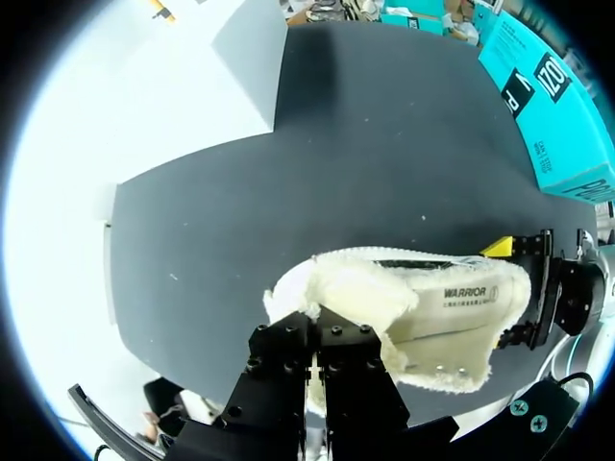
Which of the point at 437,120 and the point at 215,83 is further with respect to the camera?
the point at 437,120

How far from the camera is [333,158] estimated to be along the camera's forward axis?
0.669 ft

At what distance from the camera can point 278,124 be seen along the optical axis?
218 millimetres

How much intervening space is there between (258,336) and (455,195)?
222 mm

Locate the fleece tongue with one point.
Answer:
(337, 289)

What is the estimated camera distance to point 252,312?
0.680 ft

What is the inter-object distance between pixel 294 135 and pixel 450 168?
0.598 ft

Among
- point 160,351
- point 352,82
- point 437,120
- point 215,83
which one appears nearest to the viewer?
point 215,83

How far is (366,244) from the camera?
0.631 ft

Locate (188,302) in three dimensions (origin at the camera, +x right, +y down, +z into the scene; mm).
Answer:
(-166, 88, 224)

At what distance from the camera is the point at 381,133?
19.7cm

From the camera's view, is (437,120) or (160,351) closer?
(437,120)

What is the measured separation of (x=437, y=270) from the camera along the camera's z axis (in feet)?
0.520

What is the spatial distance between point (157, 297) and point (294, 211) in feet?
0.840

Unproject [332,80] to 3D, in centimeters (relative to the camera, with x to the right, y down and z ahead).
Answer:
(2.6, -20.7, 21.1)

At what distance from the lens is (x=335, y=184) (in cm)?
20.2

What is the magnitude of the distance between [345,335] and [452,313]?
14.6 cm

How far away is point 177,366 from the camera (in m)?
0.227
